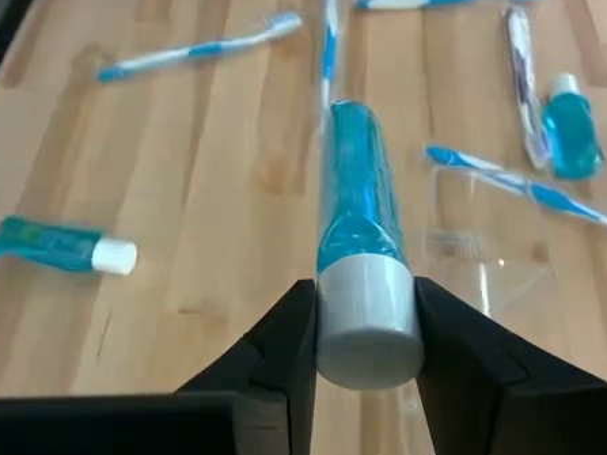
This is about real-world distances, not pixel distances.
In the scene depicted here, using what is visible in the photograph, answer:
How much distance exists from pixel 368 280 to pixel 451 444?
33 millimetres

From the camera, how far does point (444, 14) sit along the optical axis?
16.25 inches

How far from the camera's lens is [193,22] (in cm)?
41.4

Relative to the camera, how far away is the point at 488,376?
61mm

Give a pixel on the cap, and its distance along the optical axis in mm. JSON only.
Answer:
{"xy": [367, 310], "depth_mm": 84}

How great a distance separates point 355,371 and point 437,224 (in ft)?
0.82

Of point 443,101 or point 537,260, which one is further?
point 443,101

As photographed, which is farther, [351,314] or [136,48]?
[136,48]

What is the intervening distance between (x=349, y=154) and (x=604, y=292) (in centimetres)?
26.5

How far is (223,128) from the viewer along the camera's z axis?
361 mm

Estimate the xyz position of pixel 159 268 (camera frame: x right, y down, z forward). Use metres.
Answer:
(-0.099, 0.028, 0.310)

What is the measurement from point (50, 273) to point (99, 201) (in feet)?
0.20

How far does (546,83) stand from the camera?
37.3 cm

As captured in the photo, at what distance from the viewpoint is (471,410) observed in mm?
67

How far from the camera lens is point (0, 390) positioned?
0.28 m

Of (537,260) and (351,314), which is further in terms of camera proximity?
(537,260)

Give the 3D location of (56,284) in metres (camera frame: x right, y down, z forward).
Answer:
(-0.167, 0.039, 0.307)

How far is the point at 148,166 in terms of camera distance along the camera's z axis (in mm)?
347
